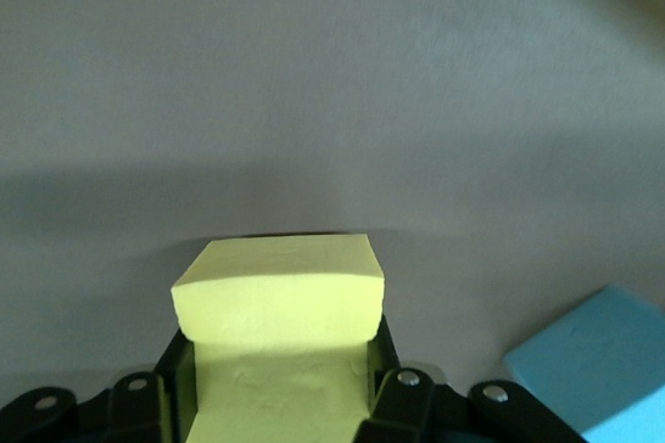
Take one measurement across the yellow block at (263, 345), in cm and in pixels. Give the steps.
Real span ~ 4.8 cm
Edges: (195, 345), (365, 345)
Span in pixels = 365 - 195 = 170 px
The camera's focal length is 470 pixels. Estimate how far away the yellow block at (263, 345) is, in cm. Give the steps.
Distance from the camera = focal length * real span / span in pixels = 470 * 4.8 / 170 = 13.3 cm
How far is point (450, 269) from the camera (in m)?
0.214
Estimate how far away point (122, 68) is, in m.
0.205
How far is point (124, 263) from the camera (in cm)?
21.3
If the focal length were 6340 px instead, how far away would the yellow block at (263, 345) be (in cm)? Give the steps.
Distance from the camera = focal length * real span / span in pixels = 6340 * 4.8 / 170 = 179.0 cm
